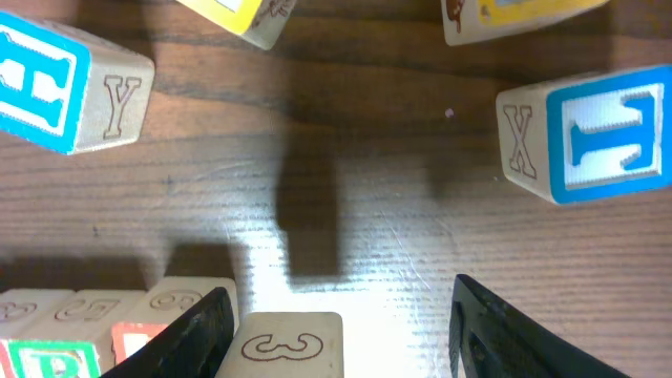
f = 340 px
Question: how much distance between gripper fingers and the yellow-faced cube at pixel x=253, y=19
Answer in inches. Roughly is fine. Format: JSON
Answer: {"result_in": 3}

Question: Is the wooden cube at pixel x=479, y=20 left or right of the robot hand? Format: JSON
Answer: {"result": "right"}

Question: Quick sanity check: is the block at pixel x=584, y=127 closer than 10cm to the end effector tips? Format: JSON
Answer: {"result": true}

